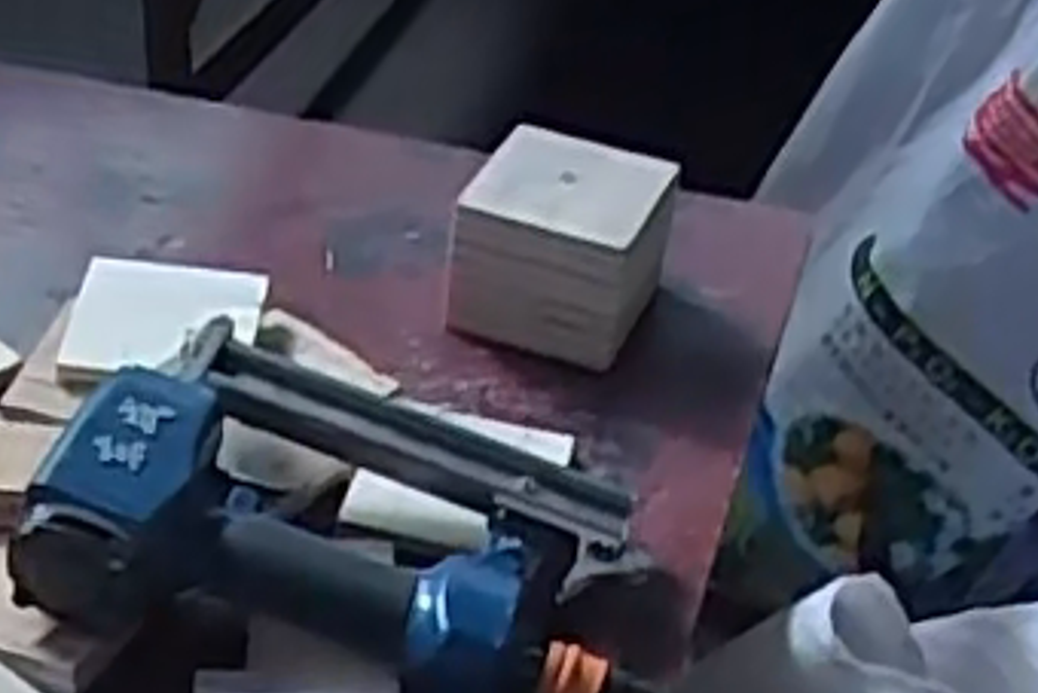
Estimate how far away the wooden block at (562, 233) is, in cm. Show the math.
Edge pixels: (585, 139), (530, 354)
True size ≈ 11.6 cm
Size in pixels = √((585 − 530)² + (354 − 139)²) = 222 px
Focal length ≈ 1700 px
Depth = focal length × true size ÷ size in pixels = 1700 × 11.6 ÷ 222 = 88.8 cm
